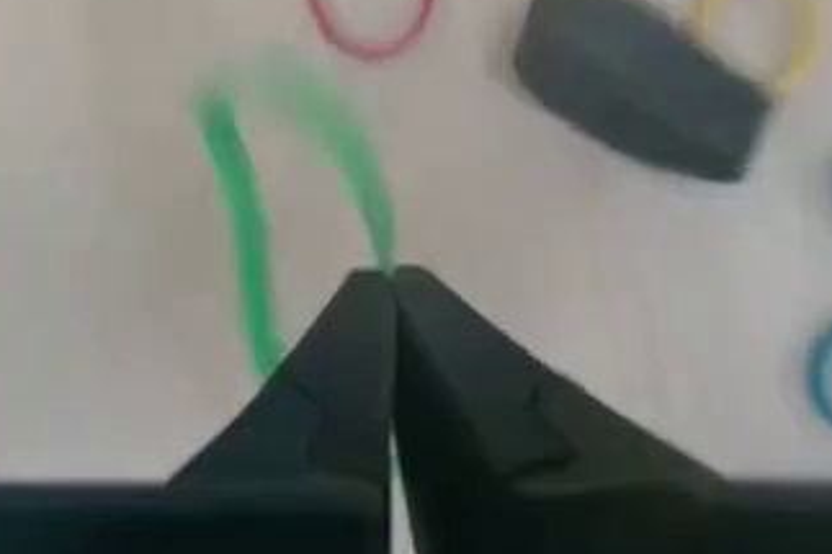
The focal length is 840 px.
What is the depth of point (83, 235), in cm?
18.5
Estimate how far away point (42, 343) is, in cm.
18.6
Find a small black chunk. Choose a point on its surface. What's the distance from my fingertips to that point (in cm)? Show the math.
Where the fingertips would meet: at (375, 319), depth ≈ 10.9 cm
Small black chunk: at (614, 70), depth ≈ 16.7 cm
Forward = object depth - fingertip depth = 16.7 - 10.9 = 5.8 cm
Right of the fingertips ≈ 5.3 cm
Down from the fingertips ≈ -3.9 cm
Straight-line distance = √(forward² + right² + down²) = √(5.8² + 5.3² + (-3.9)²) = 8.8 cm
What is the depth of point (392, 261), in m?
0.185
